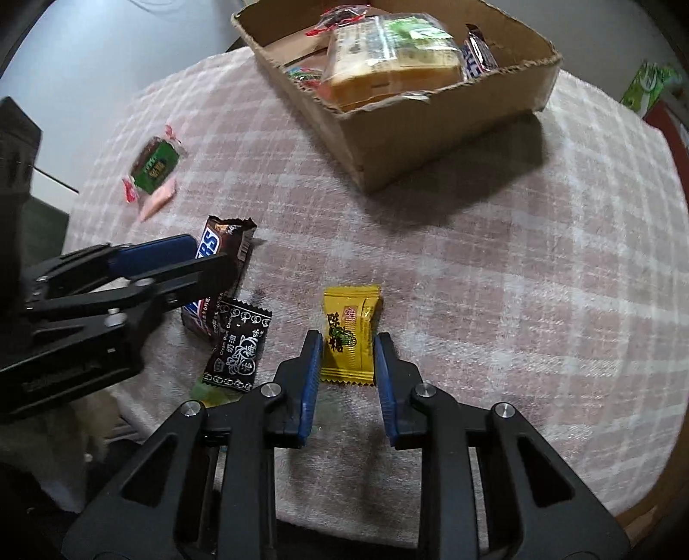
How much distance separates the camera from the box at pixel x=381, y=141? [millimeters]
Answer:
about 105 millimeters
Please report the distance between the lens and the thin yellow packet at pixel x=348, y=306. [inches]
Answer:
about 4.8 inches
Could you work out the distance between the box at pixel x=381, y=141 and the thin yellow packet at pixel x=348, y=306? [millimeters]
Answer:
about 76 millimeters
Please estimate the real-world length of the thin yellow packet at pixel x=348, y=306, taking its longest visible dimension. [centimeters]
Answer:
about 4.7 centimeters
